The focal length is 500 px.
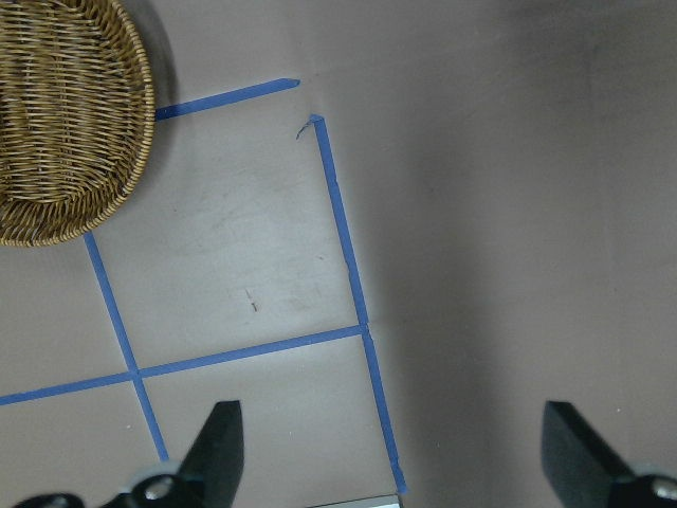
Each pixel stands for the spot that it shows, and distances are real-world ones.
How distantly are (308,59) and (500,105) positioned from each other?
0.170 m

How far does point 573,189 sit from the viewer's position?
0.444 metres

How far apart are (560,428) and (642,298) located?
416mm

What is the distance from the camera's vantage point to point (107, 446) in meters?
0.522

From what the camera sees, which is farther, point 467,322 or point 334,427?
point 334,427

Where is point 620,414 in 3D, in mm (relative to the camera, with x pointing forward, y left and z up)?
(499, -277, -164)

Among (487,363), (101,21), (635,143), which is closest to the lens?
(101,21)

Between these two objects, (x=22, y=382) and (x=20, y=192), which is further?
(x=22, y=382)

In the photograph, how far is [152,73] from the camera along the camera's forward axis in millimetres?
426

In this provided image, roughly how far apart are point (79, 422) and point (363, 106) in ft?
1.421

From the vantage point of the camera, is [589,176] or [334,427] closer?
[589,176]

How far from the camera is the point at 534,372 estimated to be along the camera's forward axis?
1.606 feet

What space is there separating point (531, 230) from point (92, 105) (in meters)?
0.405

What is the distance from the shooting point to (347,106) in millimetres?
430

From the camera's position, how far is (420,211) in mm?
452

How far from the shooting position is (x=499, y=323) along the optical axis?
477mm

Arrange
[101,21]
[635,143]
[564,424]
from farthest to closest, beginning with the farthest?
[635,143], [101,21], [564,424]

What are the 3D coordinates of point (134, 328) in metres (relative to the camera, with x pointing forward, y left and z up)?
(0.487, 0.210, -0.074)

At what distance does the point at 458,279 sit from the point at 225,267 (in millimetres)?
221

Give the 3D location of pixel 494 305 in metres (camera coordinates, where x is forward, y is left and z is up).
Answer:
(0.473, -0.140, -0.050)

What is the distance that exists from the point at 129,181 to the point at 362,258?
21.2 cm

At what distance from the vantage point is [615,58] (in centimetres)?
41.6

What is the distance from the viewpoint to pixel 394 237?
1.505ft
